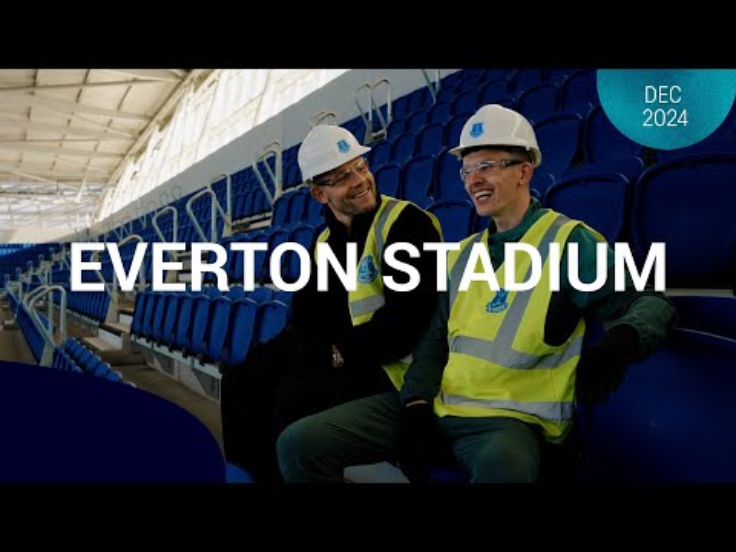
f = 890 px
How much jaw opening does the black glove at (x=417, y=440) require? Reply in plain English.
Answer: About 0.3 ft across.
Distance of the black glove at (x=417, y=440) from the lens? Reply in plain English.
Answer: I'd say 7.7 ft.
In the real world, how long is the eyeglasses at (x=488, y=167)? Reply in plain English.
Answer: Roughly 0.6 ft at its longest.
Checking: how far is the white hard hat at (x=499, y=131) from my camera right now? Reply in plain English.
Answer: Its depth is about 8.3 ft.
how far apart the gray trousers at (x=379, y=443) and the black glove at (x=417, y=440)
Reply in plain English.
Answer: Somewhere around 0.7 ft.
